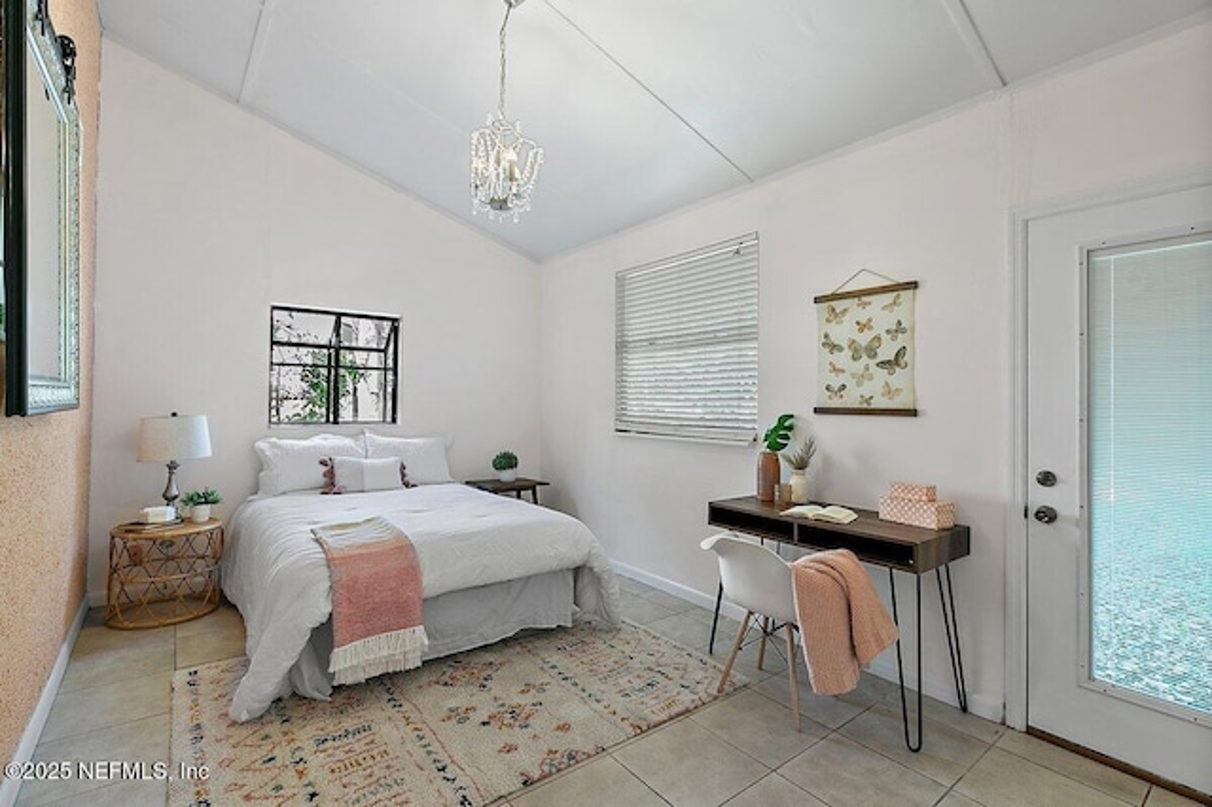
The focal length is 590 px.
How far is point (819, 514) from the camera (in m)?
2.676
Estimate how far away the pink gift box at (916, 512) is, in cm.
249.3
